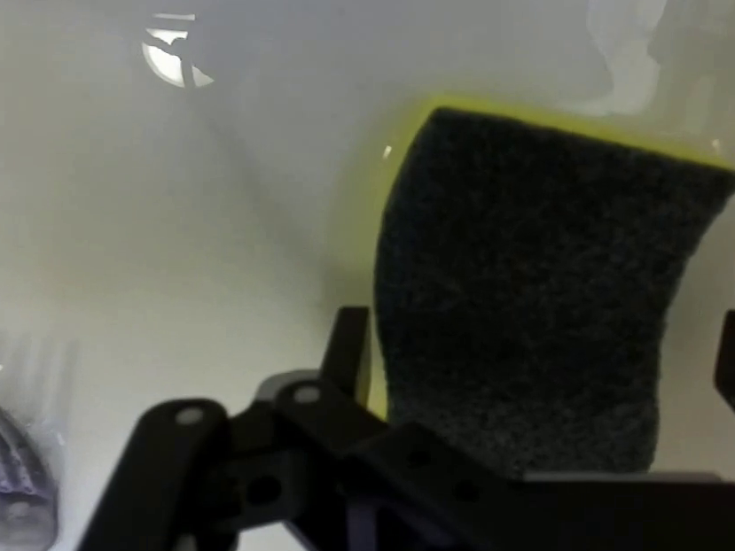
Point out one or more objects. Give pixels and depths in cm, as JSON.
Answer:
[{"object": "sponge", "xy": [531, 278], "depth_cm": 14.9}, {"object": "metal fork", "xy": [8, 500], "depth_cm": 19.1}]

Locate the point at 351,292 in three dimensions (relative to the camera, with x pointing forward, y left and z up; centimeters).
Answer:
(17.0, 0.4, -0.4)

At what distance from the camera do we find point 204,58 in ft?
0.49

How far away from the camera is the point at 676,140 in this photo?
0.15m

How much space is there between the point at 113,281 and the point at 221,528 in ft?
0.27

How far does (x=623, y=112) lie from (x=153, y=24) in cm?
11.0

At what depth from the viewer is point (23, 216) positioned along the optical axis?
0.17 meters

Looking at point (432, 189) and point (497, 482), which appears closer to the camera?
point (497, 482)

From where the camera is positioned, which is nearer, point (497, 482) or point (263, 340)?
point (497, 482)

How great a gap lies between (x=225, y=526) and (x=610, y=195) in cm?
10.3

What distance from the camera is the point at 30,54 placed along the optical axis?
151 mm

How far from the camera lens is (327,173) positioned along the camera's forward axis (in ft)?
0.52

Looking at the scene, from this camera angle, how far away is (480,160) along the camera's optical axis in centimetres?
14.3

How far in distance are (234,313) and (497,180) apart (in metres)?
0.08

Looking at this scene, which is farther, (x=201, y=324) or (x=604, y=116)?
(x=201, y=324)

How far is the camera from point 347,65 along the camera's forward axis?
0.492 ft

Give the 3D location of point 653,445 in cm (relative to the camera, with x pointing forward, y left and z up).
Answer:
(16.3, -7.4, -4.4)

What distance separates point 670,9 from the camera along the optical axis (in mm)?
143
